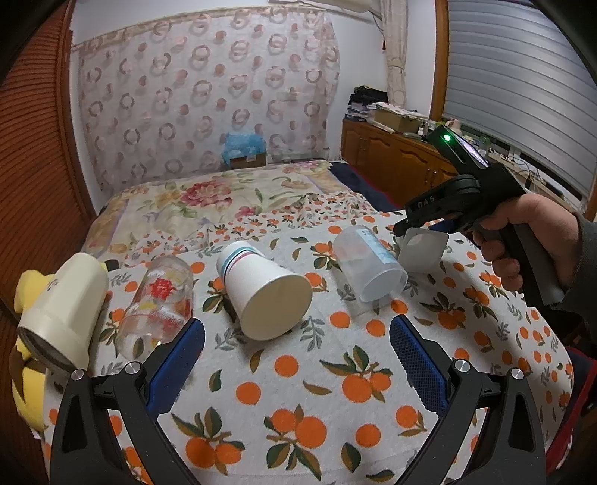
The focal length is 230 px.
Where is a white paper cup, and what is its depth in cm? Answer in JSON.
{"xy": [270, 299], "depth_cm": 17.6}
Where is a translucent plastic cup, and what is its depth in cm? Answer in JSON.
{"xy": [160, 309], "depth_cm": 15.5}
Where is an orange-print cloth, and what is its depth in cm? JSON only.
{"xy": [320, 403], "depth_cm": 15.7}
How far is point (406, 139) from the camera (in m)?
1.348
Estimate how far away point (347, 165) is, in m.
1.390
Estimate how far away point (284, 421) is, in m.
0.144
